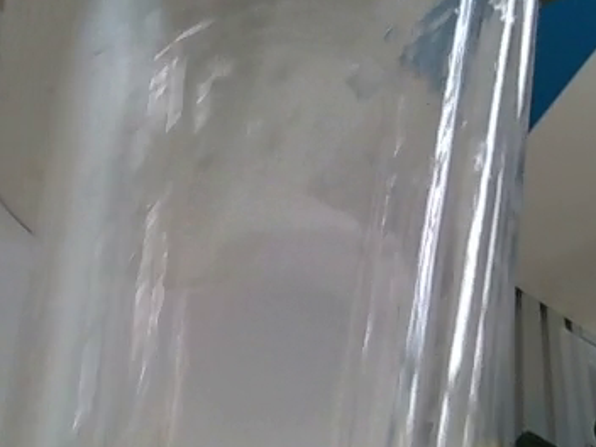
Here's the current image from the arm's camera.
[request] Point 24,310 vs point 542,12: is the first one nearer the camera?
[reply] Yes.
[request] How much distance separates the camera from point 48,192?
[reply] About 15.5 in.
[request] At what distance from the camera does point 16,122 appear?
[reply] About 15.7 in.
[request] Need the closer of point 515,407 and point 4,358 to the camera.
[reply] Point 4,358.
